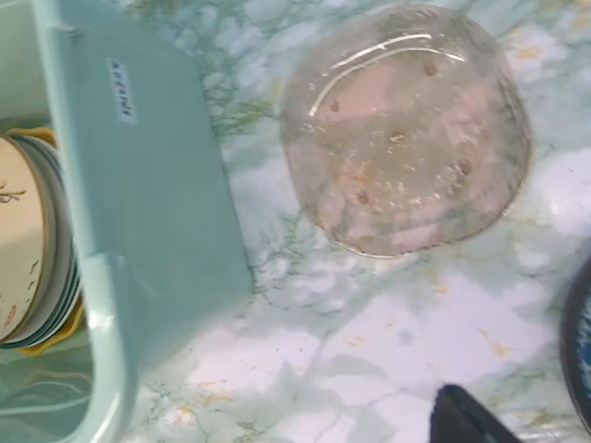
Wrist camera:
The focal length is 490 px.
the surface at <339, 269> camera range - 360 millimetres
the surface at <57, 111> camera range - 199 millimetres
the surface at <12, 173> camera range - 401 millimetres
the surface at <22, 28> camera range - 293 millimetres
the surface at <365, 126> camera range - 348 millimetres
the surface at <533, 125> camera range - 319 millimetres
